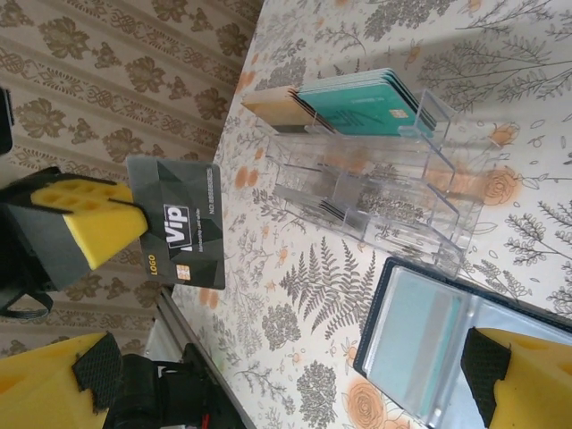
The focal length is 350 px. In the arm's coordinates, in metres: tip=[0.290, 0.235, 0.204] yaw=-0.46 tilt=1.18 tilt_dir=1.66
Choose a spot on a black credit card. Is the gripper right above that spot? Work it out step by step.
Black credit card: at (177, 192)
Spot straight below the gripper: (553, 364)
Offset right in the picture ≈ -0.092 m
Offset up in the picture ≈ 0.089 m
Picture right, in the arm's axes = (cos(yaw), sin(yaw)) = (cos(-0.46), sin(-0.46)) = (0.896, -0.444)
Picture up, in the arm's axes = (-sin(yaw), cos(yaw)) = (0.444, 0.896)
Move = offset right × picture right + offset up × picture up = -0.092 × (0.896, -0.444) + 0.089 × (0.444, 0.896) = (-0.043, 0.121) m
New position = tip + move = (0.290, 0.235) + (-0.043, 0.121) = (0.247, 0.356) m
Length of the move = √((-0.043)² + 0.121²) = 0.128 m
Lined up (within 0.02 m)? 0.128 ≥ 0.02, so no
